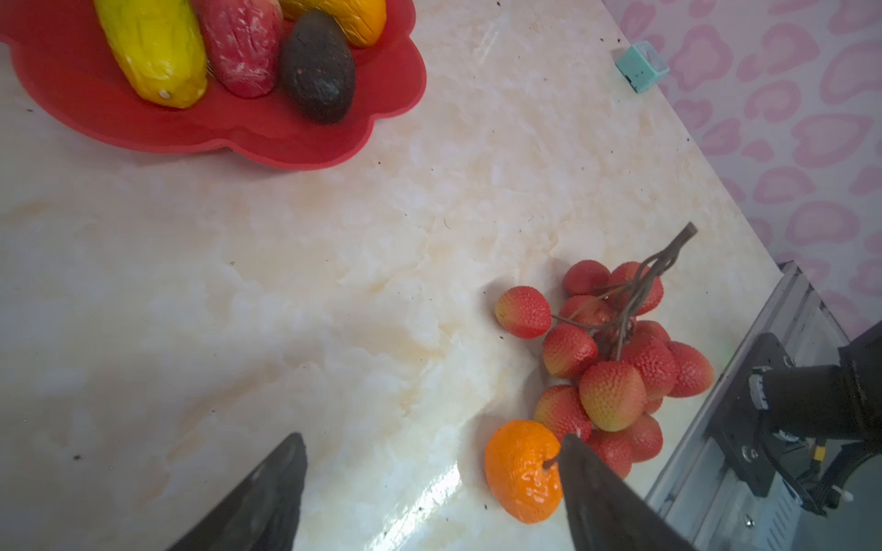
Would the hand remain short of the dark avocado following a 80 mm forward move along its axis?
=> Yes
Based on the hand-eye camera, up or down to aim at the fruit bowl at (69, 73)?
=> Up
Give the along-axis distance from the fingertip plane to the fruit bowl.
=> About 117 mm
lateral delta fingertips to the fruit bowl
=> 175 mm to the left
Need to align with the dark avocado: what's my horizontal and vertical correction?
=> 68 mm to the left, then 110 mm up
